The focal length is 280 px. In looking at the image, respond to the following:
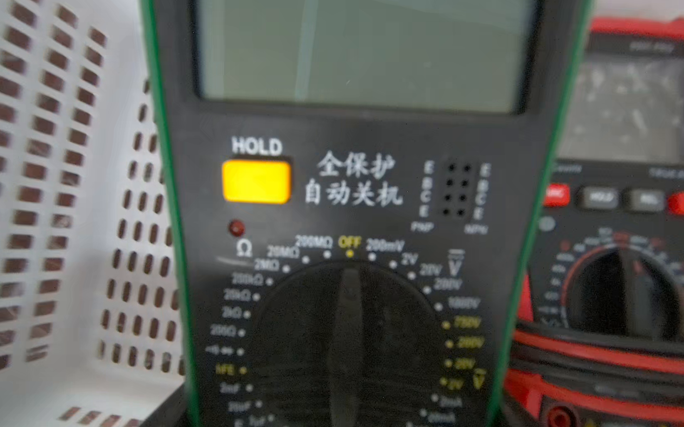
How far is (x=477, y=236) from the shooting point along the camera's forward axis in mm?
58

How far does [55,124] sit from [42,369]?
11.5 centimetres

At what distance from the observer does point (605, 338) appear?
8.4 centimetres

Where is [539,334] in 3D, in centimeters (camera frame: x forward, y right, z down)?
(8.8, 6.2, 3.6)

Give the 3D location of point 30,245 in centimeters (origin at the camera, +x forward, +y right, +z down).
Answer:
(13.1, -15.0, 1.5)

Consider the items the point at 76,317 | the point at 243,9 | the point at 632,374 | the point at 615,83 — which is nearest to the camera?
the point at 243,9

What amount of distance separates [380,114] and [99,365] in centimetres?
19.2

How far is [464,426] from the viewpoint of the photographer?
0.217 ft

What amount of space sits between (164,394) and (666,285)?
216 millimetres

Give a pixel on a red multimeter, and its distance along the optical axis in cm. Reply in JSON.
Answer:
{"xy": [638, 184], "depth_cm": 9.7}

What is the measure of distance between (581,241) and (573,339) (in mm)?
30

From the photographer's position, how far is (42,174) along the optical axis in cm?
13.3

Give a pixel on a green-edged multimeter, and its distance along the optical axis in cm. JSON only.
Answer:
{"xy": [357, 227], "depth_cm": 5.7}

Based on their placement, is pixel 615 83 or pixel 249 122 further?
pixel 615 83

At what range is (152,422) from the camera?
0.216 ft

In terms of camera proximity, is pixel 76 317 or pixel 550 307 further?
pixel 76 317

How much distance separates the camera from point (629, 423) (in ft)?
0.287

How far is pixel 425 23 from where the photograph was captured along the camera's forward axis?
0.173 feet

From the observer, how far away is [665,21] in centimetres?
10.3
